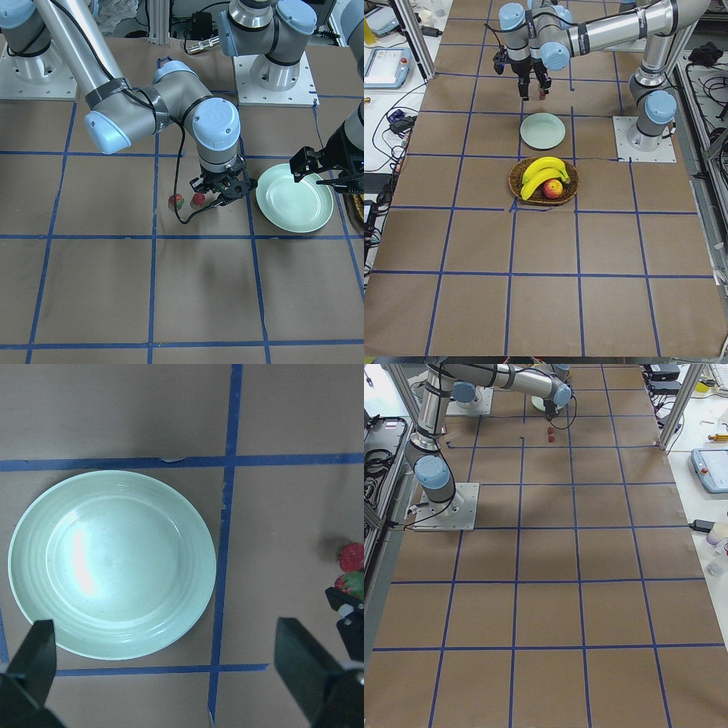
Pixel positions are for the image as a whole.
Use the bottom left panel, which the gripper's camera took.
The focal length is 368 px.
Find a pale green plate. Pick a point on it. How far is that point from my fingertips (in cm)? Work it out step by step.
Where the fingertips would meet: pixel (164, 627), depth: about 15.9 cm
Pale green plate: pixel (112, 563), depth: about 36.7 cm
Ahead = object depth - fingertip depth = 36.7 - 15.9 = 20.8 cm
Right of the fingertips: about -3.7 cm
Down from the fingertips: about -1.3 cm
Straight-line distance = sqrt(ahead^2 + right^2 + down^2) = sqrt(20.8^2 + (-3.7)^2 + (-1.3)^2) = 21.2 cm
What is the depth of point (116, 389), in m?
0.315
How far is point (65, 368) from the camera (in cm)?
30.9
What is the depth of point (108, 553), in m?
0.363
